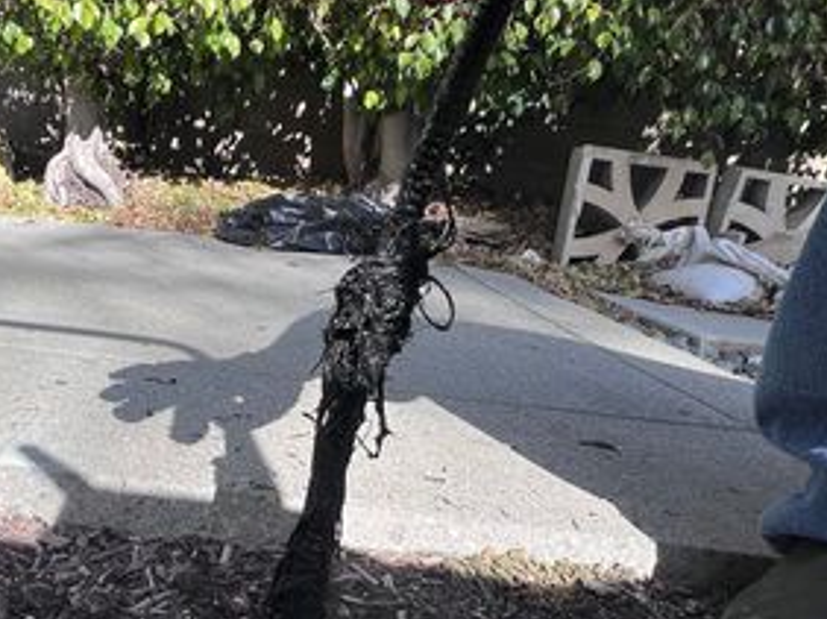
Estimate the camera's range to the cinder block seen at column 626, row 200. Around 1.69 m
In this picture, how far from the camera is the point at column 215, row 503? Around 0.57 m
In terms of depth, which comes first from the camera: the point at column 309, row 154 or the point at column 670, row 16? The point at column 670, row 16
